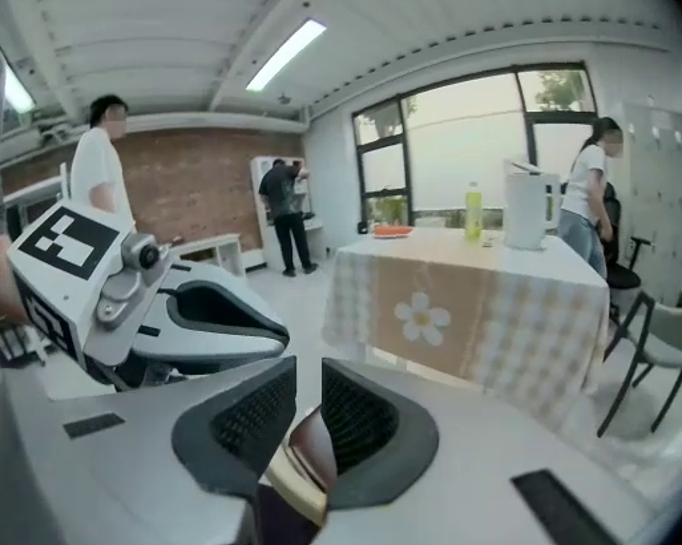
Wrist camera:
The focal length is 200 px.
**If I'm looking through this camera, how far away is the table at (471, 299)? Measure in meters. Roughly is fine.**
0.50 m.

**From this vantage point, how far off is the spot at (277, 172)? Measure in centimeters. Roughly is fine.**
234 cm.

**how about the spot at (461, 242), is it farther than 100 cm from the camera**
No.

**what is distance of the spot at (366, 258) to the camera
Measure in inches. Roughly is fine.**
27 in.

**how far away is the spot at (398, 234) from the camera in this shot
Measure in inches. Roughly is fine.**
35 in.

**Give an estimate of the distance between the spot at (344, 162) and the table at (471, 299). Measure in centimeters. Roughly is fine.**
340 cm.

